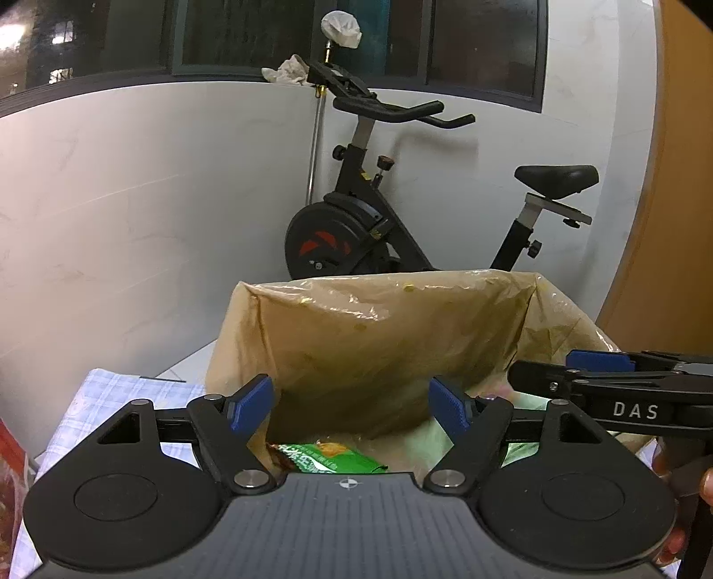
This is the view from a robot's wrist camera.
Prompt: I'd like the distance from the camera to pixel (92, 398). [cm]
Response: Maybe 37.4 centimetres.

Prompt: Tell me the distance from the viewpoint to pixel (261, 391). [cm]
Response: Close to 12.1 centimetres.

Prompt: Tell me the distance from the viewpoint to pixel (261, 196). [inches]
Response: 47.5 inches from the camera.

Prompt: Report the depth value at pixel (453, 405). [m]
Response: 0.111 metres, roughly.

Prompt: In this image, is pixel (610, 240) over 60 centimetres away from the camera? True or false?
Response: true

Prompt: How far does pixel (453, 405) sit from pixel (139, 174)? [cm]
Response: Straight line: 100.8 centimetres.

